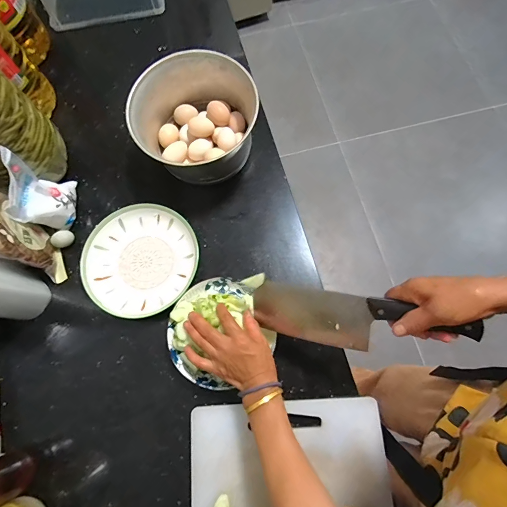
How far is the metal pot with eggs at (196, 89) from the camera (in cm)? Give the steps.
Edges: (195, 49), (195, 184)
Physical size ≈ 24.7 cm
Size in pixels = 184 - 49 = 135 px
Focal length ≈ 330 px
Distance = focal length * physical size / size in pixels = 330 * 24.7 / 135 = 60.4 cm
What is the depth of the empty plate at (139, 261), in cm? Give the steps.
Edges: (80, 261), (199, 261)
Physical size ≈ 21.3 cm
Size in pixels = 199 - 80 = 119 px
Distance = focal length * physical size / size in pixels = 330 * 21.3 / 119 = 59.1 cm
